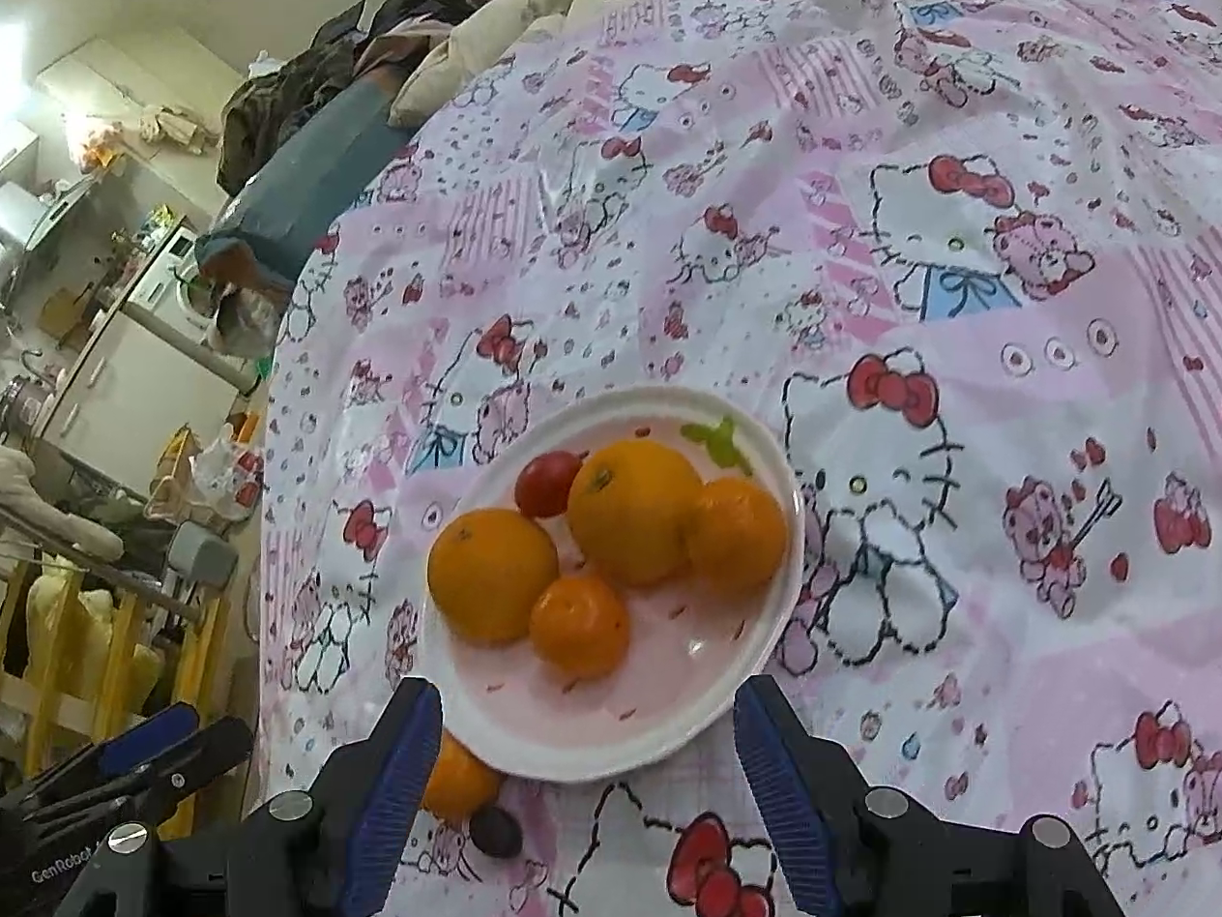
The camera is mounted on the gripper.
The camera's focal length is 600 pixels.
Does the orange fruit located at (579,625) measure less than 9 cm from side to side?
yes
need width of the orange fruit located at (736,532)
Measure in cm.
3.9
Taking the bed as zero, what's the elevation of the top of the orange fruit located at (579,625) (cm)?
2.4
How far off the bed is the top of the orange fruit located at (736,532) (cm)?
3.0
